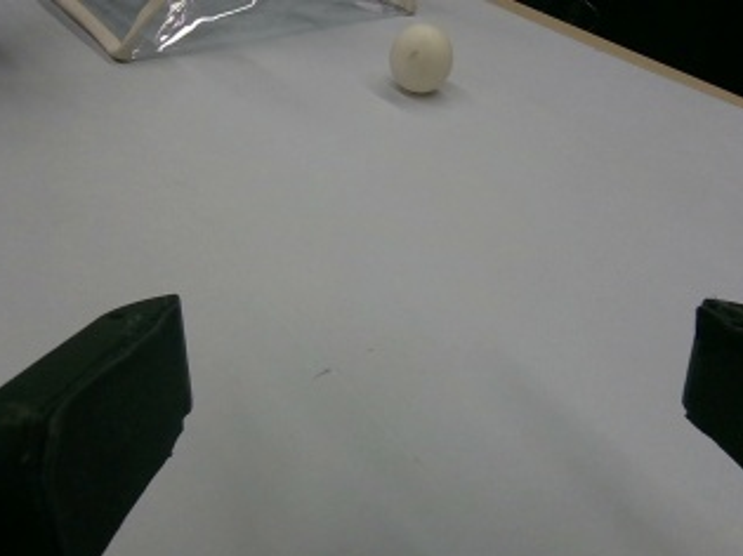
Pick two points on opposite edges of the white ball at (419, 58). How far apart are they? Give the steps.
Actual size ≈ 3.7 cm
Edge pixels: (390, 58), (451, 58)
Size in the image = 451 - 390 = 61 px
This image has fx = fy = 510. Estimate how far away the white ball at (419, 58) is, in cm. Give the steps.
Depth = focal length * actual size / size in the image = 510 * 3.7 / 61 = 30.9 cm
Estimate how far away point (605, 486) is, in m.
0.154
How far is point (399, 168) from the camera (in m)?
0.264
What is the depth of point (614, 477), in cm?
15.7
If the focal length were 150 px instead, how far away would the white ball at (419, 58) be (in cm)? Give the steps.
Depth = focal length * actual size / size in the image = 150 * 3.7 / 61 = 9.1 cm
